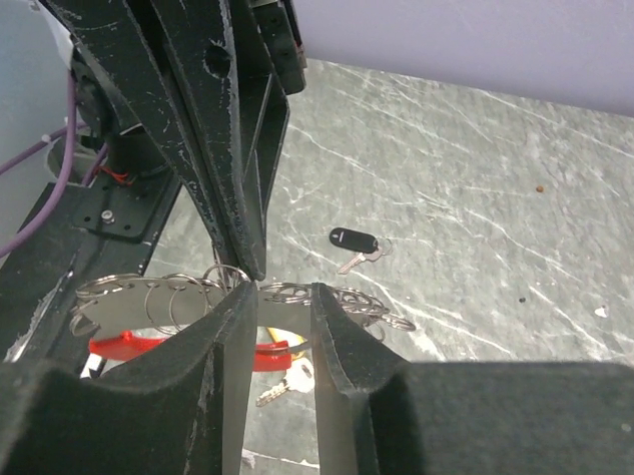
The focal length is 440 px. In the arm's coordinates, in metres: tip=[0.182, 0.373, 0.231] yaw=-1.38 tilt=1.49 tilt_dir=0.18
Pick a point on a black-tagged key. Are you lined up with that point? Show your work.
Black-tagged key: pixel (348, 240)
Spot straight below the gripper: (263, 432)
Gap right in the picture: about 0.076 m
Gap up in the picture: about 0.181 m
Picture right, in the arm's axes = (cos(yaw), sin(yaw)) = (cos(-1.38), sin(-1.38)) = (0.190, -0.982)
Picture up, in the arm's axes = (-sin(yaw), cos(yaw)) = (0.982, 0.190)
Move = gap right * picture right + gap up * picture up = 0.076 * (0.190, -0.982) + 0.181 * (0.982, 0.190) = (0.192, -0.040) m
Goal = tip + move = (0.182, 0.373) + (0.192, -0.040) = (0.374, 0.333) m
Length of the move = sqrt(0.192^2 + (-0.040)^2) = 0.196 m
Lined up (within 0.02 m)? 0.196 >= 0.02, so no
